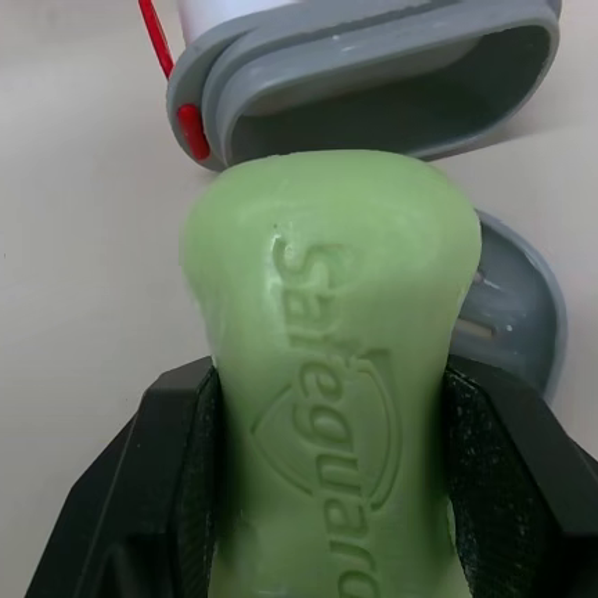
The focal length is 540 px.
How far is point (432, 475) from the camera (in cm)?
8.0
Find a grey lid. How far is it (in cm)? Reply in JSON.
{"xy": [262, 79], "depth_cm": 11.1}
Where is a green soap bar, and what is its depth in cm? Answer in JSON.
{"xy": [330, 263], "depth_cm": 7.7}
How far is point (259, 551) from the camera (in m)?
0.079
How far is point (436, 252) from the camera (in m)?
0.079
